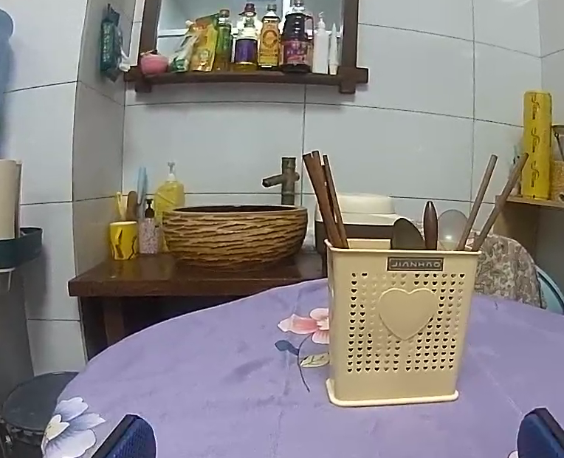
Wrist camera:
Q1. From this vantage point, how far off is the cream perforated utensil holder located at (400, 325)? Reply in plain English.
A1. From where the picture was taken, the cream perforated utensil holder located at (400, 325) is about 392 millimeters away.

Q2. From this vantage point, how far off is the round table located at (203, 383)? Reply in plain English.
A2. From where the picture was taken, the round table located at (203, 383) is about 448 millimeters away.

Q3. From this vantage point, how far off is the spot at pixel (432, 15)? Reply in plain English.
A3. From where the picture was taken, the spot at pixel (432, 15) is about 1398 millimeters away.

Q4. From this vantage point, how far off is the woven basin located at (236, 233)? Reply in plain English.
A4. From where the picture was taken, the woven basin located at (236, 233) is about 1013 millimeters away.

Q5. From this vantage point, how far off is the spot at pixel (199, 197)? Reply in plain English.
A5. From where the picture was taken, the spot at pixel (199, 197) is about 1423 millimeters away.

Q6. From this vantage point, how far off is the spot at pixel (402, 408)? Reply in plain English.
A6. From where the picture was taken, the spot at pixel (402, 408) is about 394 millimeters away.

